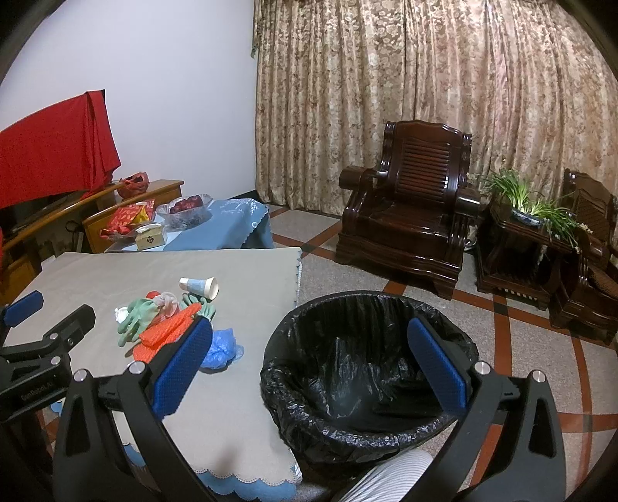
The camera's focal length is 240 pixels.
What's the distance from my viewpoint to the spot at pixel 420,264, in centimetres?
The spot at pixel 420,264 sits about 122.6 centimetres away.
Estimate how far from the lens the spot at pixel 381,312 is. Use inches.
It's 18.4 inches away.
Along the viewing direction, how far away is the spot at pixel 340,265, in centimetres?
154.9 centimetres, roughly.
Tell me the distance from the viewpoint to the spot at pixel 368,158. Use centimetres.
It's roughly 196.6 centimetres from the lens.
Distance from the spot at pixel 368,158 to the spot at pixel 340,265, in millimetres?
My estimate is 1077 millimetres.
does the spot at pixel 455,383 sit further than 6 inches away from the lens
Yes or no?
no
